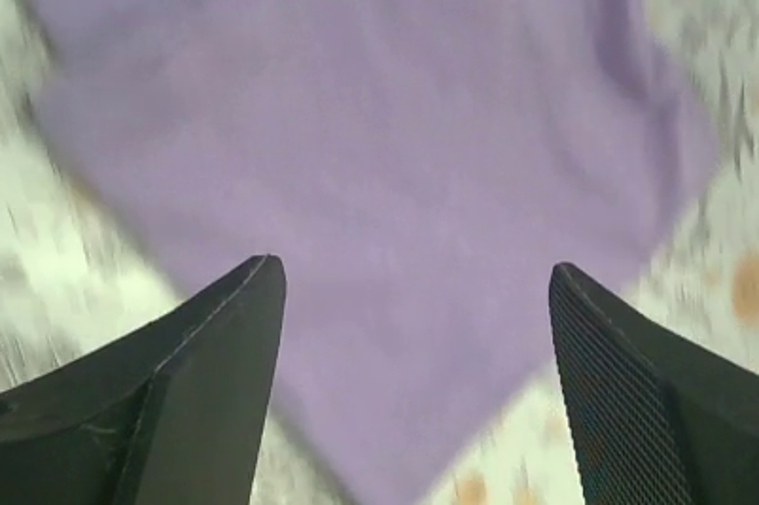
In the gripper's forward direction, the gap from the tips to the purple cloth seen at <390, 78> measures 16.4 cm.
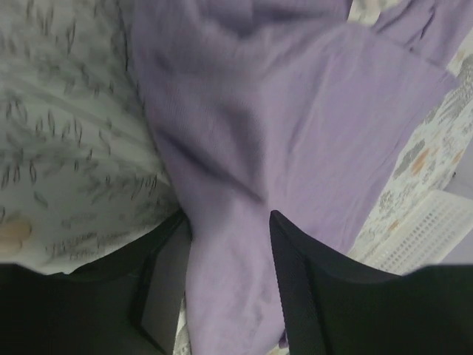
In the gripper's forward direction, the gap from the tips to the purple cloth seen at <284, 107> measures 3.7 cm.
